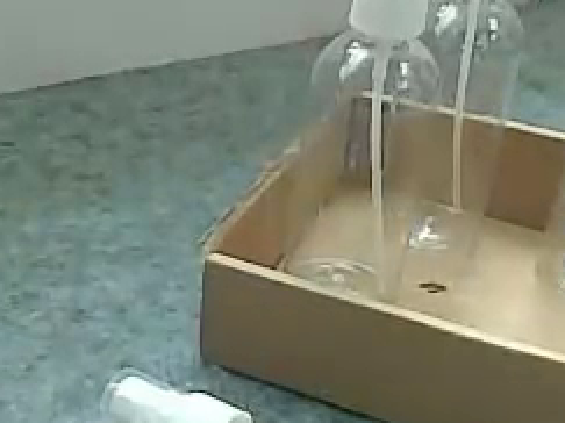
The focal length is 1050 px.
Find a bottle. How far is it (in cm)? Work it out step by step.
Location: (375, 75)
Endpoints: (312, 71), (435, 96)
Apparent size = √((435 - 312)² + (96 - 71)²) = 126 px
True size ≈ 4.0 cm
Depth = focal length · true size / apparent size = 1050 · 4.0 / 126 = 33.3 cm
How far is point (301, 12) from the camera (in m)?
0.577
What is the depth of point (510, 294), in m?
0.387
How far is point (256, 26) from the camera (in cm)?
56.6
